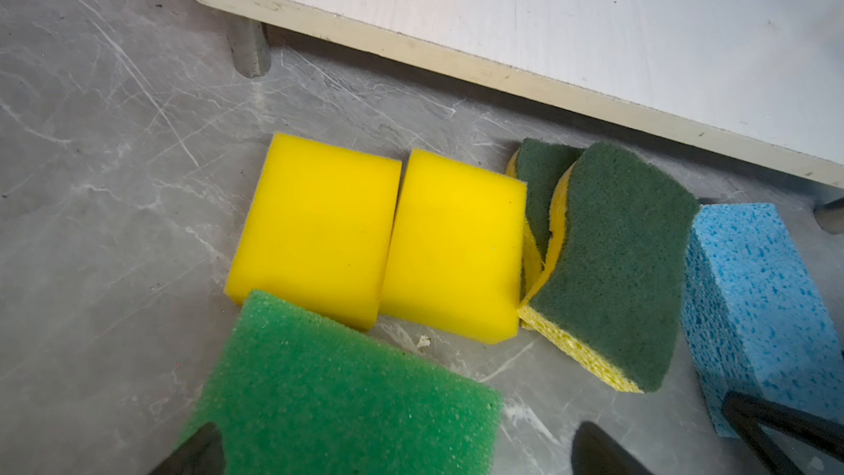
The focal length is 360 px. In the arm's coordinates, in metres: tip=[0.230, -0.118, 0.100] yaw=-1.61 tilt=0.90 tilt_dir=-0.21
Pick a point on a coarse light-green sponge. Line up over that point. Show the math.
Coarse light-green sponge: at (348, 425)
Where the gripper would land: (369, 436)
Error right in the image ≈ -0.008 m
Error up in the image ≈ 0.004 m
Image right, in the arm's axes = (cos(yaw), sin(yaw)) = (cos(-1.61), sin(-1.61)) = (-0.039, -0.999)
Image up, in the arm's axes = (-sin(yaw), cos(yaw)) = (0.999, -0.039)
Move = error right * image right + error up * image up = -0.008 * (-0.039, -0.999) + 0.004 * (0.999, -0.039) = (0.004, 0.008) m
Goal = tip + move = (0.230, -0.118) + (0.004, 0.008) = (0.234, -0.110) m
Distance to move = sqrt(0.004^2 + 0.008^2) = 0.009 m
Lined up already (within 0.02 m)? 0.009 < 0.02, so yes
